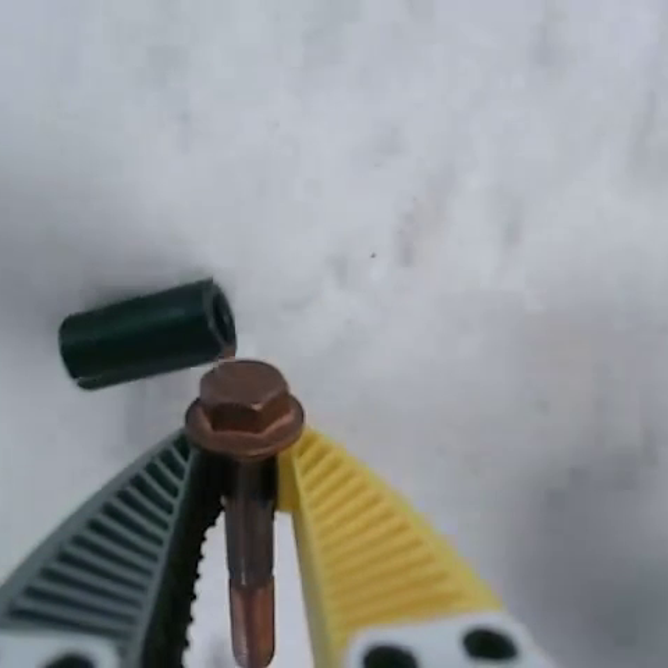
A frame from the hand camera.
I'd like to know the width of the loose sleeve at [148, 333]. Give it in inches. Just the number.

0.7

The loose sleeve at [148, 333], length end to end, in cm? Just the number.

3.9

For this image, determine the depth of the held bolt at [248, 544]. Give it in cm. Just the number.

12.3

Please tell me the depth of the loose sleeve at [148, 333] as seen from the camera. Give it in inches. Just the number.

5.3

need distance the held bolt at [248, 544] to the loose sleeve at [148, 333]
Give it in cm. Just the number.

4.8

